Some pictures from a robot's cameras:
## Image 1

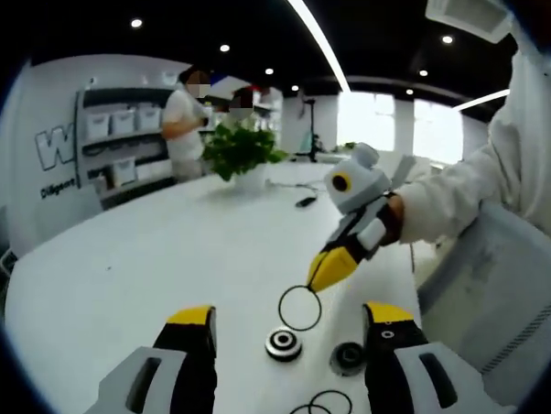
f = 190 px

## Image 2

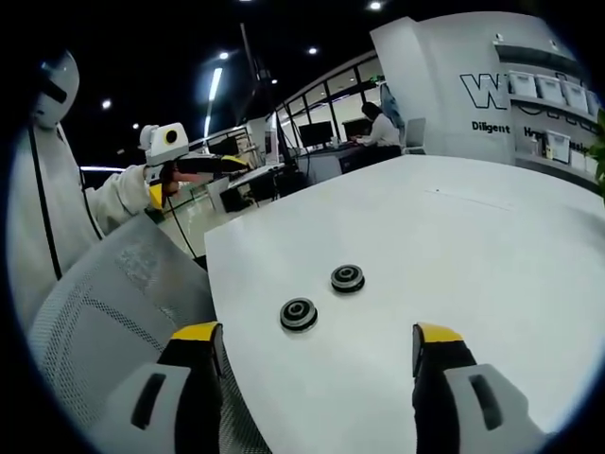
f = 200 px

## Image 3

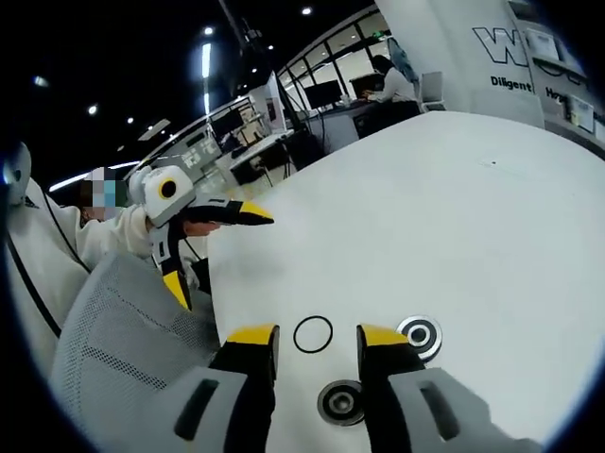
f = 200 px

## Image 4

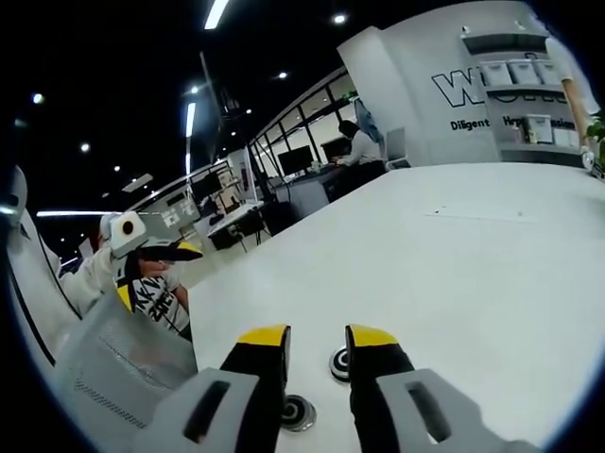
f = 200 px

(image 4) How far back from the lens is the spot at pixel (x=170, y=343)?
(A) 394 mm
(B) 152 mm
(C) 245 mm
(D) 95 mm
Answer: C
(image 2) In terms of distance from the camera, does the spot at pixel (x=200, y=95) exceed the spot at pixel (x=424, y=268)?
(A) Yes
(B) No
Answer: A
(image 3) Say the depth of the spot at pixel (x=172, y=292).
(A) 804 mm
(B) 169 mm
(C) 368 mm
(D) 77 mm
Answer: B
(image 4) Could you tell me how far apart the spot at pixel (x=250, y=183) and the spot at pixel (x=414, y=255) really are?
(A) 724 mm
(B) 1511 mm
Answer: A
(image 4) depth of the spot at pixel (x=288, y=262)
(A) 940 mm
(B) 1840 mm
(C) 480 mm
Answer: C
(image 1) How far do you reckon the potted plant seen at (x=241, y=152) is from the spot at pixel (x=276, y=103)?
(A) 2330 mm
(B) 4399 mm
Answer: B
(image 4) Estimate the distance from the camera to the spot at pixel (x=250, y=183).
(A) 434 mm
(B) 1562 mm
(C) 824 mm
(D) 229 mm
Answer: C
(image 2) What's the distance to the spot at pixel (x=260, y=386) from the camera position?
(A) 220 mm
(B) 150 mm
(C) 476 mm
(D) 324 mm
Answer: B
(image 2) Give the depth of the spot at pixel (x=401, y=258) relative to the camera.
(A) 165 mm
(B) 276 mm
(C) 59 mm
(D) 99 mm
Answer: B
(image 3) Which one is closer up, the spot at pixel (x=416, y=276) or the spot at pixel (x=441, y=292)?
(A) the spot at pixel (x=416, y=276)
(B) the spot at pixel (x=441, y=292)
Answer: B
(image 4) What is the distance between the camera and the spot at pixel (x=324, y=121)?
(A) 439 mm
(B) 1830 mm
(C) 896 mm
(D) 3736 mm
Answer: D
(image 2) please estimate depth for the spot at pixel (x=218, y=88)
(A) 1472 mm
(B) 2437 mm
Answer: B
